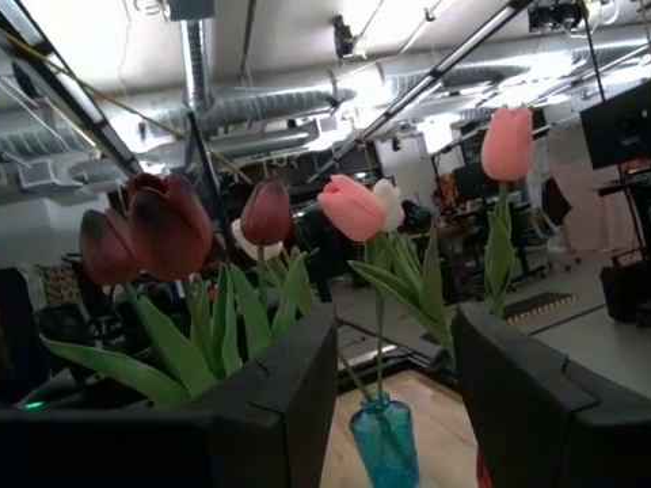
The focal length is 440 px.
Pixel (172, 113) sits 4.42 metres from the camera.
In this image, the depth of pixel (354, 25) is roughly 4.10 metres.
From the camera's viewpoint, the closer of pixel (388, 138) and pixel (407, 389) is pixel (407, 389).
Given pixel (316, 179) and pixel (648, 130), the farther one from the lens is pixel (316, 179).
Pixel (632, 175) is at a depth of 2.67 metres.
